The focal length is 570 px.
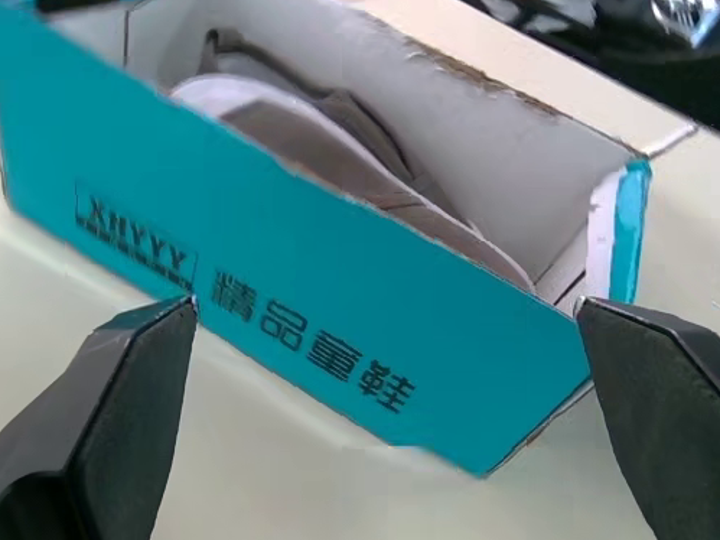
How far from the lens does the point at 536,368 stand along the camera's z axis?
6.55 inches

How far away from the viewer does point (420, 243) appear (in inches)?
6.23

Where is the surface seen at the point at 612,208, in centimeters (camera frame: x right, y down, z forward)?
(9.3, -2.3, 21.2)

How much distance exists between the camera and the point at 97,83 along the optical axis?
0.18 metres

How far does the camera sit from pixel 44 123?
0.647 ft

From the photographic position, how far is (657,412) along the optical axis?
0.260 feet

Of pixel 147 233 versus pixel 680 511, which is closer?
pixel 680 511

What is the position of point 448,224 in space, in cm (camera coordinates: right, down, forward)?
(3.2, -1.7, 21.2)

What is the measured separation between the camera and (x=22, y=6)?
0.627 ft

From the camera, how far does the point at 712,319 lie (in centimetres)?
35.0

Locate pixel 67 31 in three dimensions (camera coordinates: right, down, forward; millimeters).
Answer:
(-110, -90, 211)

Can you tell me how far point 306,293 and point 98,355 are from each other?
0.12 m

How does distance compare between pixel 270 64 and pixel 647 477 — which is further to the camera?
pixel 270 64

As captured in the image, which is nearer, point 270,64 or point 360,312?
point 360,312

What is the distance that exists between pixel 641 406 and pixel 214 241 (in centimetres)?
14.5

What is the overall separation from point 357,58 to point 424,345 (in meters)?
0.16

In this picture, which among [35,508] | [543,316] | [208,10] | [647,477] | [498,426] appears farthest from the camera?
[208,10]

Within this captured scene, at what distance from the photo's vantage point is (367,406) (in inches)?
8.10

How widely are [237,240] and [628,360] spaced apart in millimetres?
131

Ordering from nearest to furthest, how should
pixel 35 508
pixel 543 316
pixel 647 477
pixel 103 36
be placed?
pixel 35 508, pixel 647 477, pixel 543 316, pixel 103 36

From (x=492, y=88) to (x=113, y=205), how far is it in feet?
0.56

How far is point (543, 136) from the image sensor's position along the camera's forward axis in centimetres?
26.0

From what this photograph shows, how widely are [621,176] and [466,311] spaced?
0.363 ft
